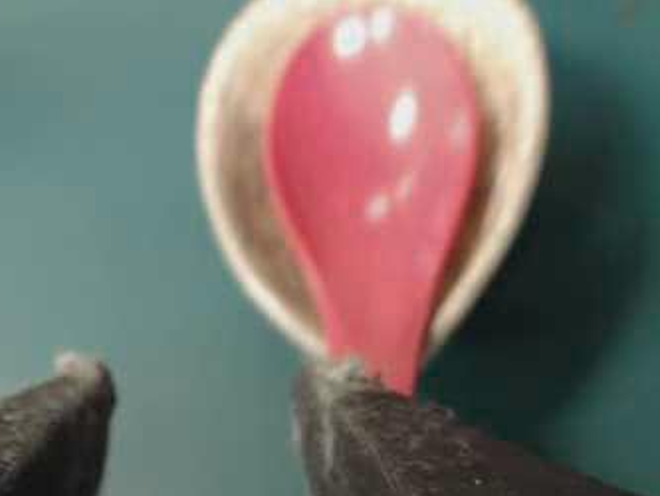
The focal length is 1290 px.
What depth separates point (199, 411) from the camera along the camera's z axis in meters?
0.245

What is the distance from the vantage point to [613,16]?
270 millimetres

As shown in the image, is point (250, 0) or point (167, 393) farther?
point (250, 0)

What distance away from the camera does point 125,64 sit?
302mm

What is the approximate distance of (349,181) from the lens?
0.243 m

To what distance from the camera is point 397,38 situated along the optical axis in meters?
0.250

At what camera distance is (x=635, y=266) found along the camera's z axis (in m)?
0.238

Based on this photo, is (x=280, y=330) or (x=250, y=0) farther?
(x=250, y=0)

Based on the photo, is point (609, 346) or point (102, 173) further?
point (102, 173)

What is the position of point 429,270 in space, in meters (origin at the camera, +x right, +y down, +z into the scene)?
(0.017, 0.004, 0.224)

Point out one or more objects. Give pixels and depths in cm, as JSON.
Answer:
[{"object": "pink spoon", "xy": [371, 165], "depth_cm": 24.4}, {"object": "small speckled dish", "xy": [232, 135], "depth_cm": 24.9}]

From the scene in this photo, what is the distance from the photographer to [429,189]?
0.236 metres

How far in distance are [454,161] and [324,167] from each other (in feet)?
0.085

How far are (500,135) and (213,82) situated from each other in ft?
0.188

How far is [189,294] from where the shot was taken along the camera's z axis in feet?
0.857

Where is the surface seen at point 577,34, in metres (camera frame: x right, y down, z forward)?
(0.050, -0.043, 0.270)

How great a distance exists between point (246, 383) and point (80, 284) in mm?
48

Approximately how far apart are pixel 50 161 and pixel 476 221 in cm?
10.9
